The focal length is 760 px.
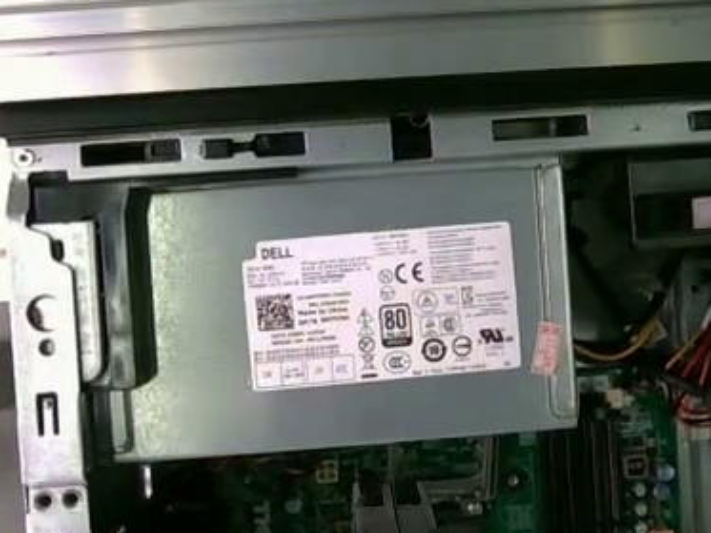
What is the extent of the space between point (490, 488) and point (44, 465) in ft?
0.722

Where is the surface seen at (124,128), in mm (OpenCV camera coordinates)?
(-62, -37, 204)

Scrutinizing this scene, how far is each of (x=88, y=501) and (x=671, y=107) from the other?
7.57 inches

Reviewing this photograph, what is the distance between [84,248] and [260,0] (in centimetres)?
21.1

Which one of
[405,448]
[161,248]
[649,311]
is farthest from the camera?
[405,448]

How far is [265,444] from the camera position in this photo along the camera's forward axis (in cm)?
21.7

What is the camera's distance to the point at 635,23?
1.224 feet

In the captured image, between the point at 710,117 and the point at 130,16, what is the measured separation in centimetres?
27.4

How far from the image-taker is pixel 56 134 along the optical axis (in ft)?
0.664

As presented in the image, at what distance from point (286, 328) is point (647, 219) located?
4.35 inches

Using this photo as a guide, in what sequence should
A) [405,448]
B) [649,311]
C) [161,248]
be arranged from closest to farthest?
[161,248]
[649,311]
[405,448]

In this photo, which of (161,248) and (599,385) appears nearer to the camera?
(161,248)

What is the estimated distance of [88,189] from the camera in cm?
20.4

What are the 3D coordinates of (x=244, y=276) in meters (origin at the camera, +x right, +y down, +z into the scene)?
(-0.031, 0.003, 0.215)

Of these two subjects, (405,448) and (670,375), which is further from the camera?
(405,448)

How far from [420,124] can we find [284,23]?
0.185 m

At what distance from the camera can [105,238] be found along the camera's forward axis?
0.203 meters

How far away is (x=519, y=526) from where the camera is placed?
0.361 metres

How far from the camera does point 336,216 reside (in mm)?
216

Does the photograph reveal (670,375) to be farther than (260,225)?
Yes

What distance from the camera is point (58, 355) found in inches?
7.84

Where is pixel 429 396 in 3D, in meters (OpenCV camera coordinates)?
(0.021, 0.038, 0.218)

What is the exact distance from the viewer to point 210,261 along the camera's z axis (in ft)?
0.704
